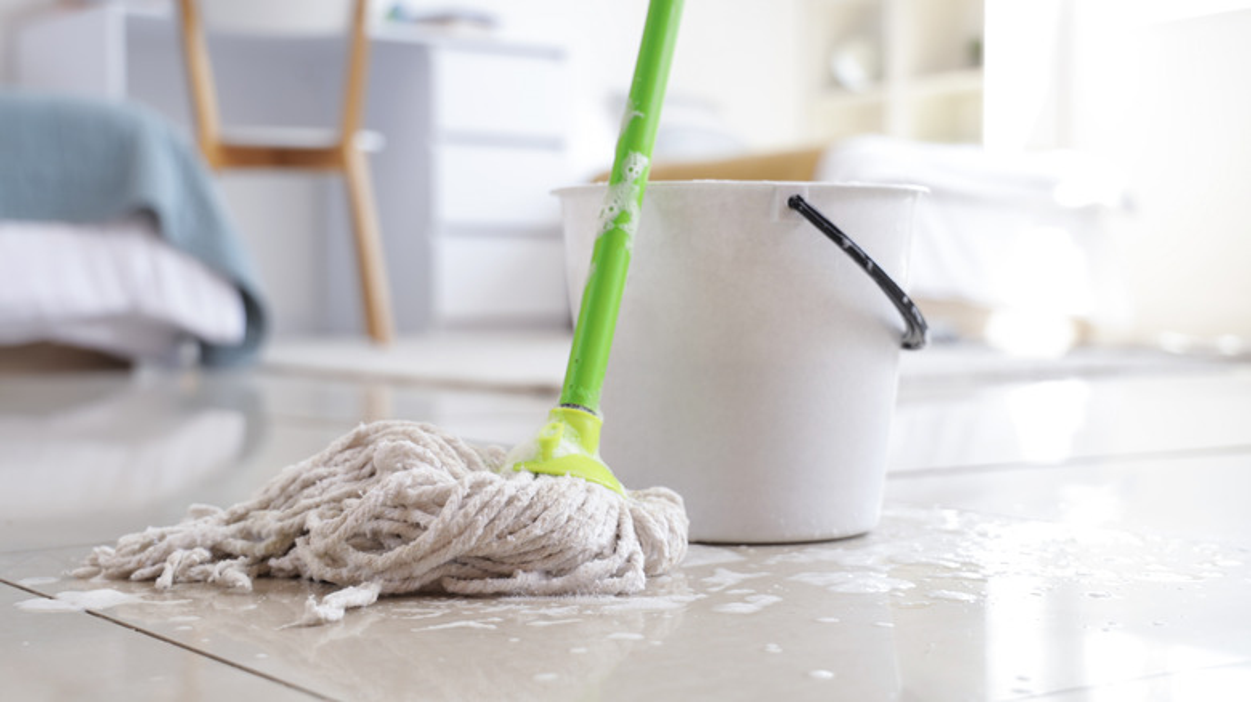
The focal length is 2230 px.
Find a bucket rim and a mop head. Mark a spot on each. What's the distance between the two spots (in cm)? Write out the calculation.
Bucket rim: pixel (756, 185), depth ≈ 176.7 cm
Mop head: pixel (411, 528), depth ≈ 164.8 cm
Offset in the image plane ≈ 37.1 cm
Depth offset = 176.7 - 164.8 = 11.9 cm
Total distance = sqrt(offset in the image plane^2 + depth offset^2) = sqrt(37.1^2 + 11.9^2) = 39.0 cm
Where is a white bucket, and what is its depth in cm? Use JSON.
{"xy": [753, 355], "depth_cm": 178.4}
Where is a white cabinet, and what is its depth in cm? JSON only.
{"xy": [422, 169], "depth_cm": 477.2}
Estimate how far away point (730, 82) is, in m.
6.04
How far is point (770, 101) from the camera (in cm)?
614.8
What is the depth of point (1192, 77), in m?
4.82
